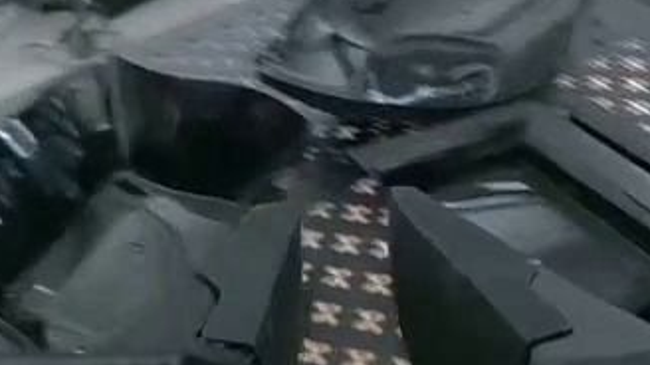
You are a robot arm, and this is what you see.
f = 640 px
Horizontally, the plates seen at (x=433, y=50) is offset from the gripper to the right.
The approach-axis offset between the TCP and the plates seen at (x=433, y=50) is 3.7 inches.
